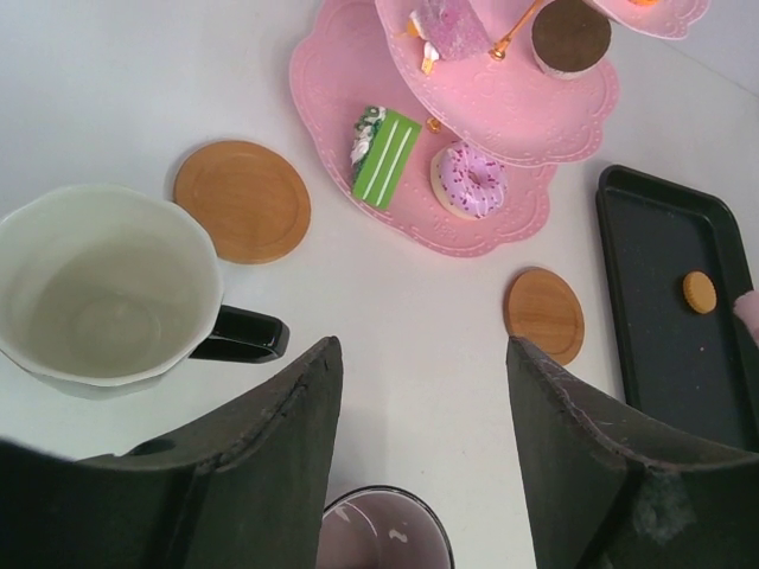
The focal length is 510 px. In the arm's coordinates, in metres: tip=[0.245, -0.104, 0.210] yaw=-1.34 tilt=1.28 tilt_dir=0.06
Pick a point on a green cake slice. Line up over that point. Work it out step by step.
Green cake slice: pixel (387, 127)
Going straight down, the gripper lands at: (264, 413)
Gap right in the picture ≈ 0.056 m
Gap up in the picture ≈ 0.203 m
Picture right, in the arm's axes = (cos(yaw), sin(yaw)) = (cos(-1.34), sin(-1.34)) = (0.229, -0.973)
Picture up, in the arm's axes = (-sin(yaw), cos(yaw)) = (0.973, 0.229)
Move = gap right * picture right + gap up * picture up = 0.056 * (0.229, -0.973) + 0.203 * (0.973, 0.229) = (0.210, -0.008) m
Goal = tip + move = (0.245, -0.104) + (0.210, -0.008) = (0.455, -0.112) m
Length of the move = sqrt(0.210^2 + (-0.008)^2) = 0.210 m
Already lined up (within 0.02 m)? 0.210 >= 0.02, so no
